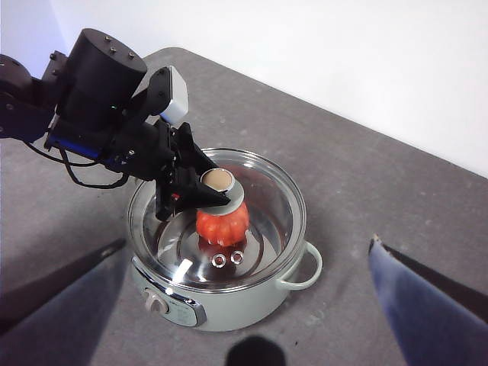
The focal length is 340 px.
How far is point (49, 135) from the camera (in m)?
0.33
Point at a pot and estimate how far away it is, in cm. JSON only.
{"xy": [203, 293], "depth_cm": 39.2}
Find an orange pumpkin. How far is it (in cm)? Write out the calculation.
Position in the image: (224, 230)
Edges: (196, 231), (248, 221)
Apparent size = sqrt((248 - 196)^2 + (231 - 221)^2) = 53 px
Actual size ≈ 7.9 cm
Depth = focal length * actual size / apparent size = 340 * 7.9 / 53 = 50.7 cm
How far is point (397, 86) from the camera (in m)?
0.74
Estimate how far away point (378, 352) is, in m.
0.48
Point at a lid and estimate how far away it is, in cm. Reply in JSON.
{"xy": [170, 248], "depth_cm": 54.5}
